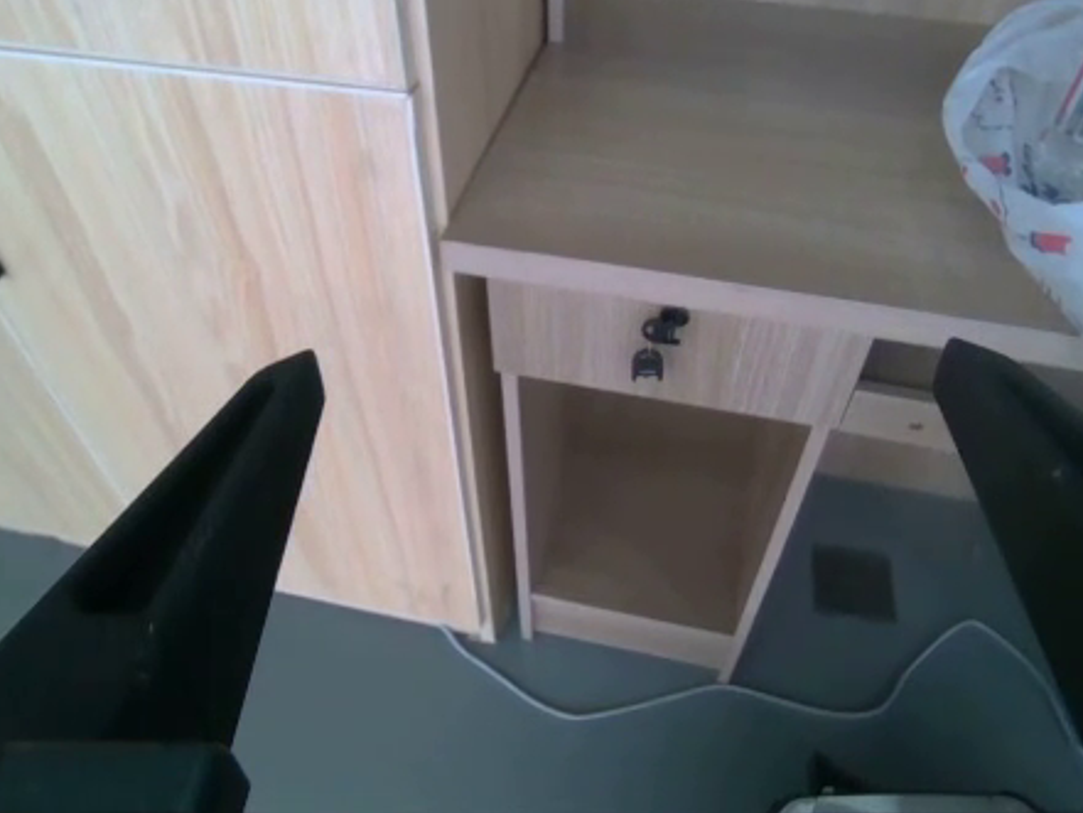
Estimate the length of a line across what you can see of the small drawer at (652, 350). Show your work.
True size ≈ 25.8 cm
Opposite edges: (493, 326), (852, 382)
Apparent size = √((852 − 493)² + (382 − 326)²) = 363 px
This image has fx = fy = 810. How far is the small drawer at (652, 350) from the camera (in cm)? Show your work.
Depth = focal length × true size / apparent size = 810 × 25.8 / 363 = 57.6 cm
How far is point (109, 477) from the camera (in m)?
0.90
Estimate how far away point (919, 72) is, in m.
0.68
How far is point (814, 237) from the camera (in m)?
0.54
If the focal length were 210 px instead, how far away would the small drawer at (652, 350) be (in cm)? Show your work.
Depth = focal length × true size / apparent size = 210 × 25.8 / 363 = 14.9 cm
